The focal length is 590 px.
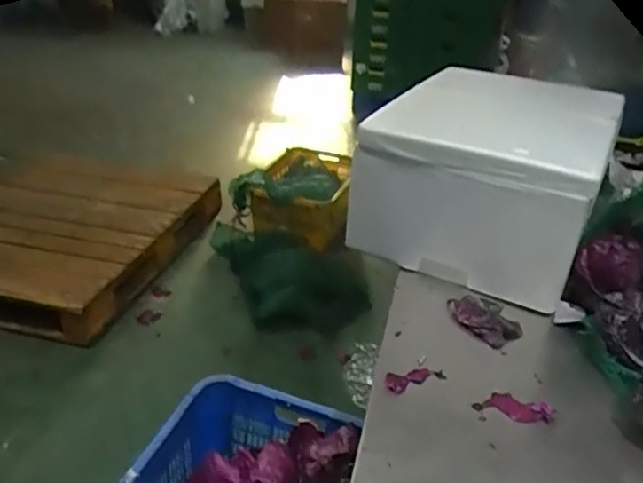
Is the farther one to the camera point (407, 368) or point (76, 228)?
point (76, 228)

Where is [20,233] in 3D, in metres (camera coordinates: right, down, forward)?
(-1.111, -0.031, 2.164)

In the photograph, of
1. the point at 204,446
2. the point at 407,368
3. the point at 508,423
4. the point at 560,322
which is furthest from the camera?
the point at 204,446

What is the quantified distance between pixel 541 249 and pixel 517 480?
393mm

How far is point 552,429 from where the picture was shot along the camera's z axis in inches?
31.24

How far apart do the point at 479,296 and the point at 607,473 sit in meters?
0.359

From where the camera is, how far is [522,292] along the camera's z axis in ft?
3.319

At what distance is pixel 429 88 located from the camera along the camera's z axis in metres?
1.175

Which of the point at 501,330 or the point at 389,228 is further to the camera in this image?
the point at 389,228

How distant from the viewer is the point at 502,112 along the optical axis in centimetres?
122.3

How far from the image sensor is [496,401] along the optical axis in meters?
0.829

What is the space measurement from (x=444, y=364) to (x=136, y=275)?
143.6cm

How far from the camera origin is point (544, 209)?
37.05 inches

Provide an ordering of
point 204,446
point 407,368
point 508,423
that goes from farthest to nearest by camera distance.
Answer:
point 204,446 > point 407,368 > point 508,423

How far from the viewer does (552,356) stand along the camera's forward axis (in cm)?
91.9

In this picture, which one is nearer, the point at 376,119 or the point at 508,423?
the point at 508,423

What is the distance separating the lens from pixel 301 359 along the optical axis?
1.959 m

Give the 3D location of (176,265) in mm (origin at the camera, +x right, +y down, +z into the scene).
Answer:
(-538, 91, 2180)

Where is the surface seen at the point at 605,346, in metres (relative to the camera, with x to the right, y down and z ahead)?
(0.429, 0.159, 0.886)

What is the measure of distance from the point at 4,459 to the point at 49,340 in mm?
419

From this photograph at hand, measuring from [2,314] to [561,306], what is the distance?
5.559ft

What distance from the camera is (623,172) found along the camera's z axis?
3.689 feet

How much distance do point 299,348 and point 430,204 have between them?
3.477 ft
